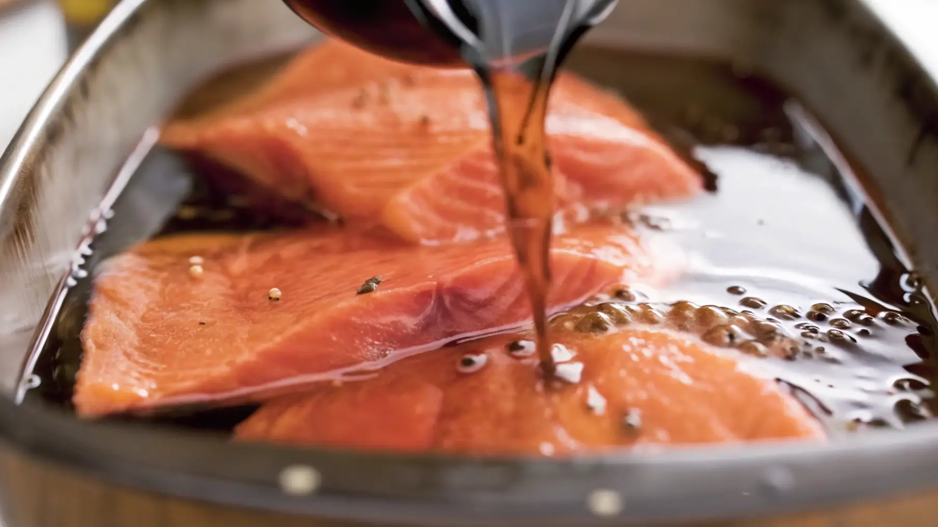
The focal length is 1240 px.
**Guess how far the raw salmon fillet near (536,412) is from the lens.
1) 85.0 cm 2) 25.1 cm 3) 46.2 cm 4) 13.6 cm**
2)

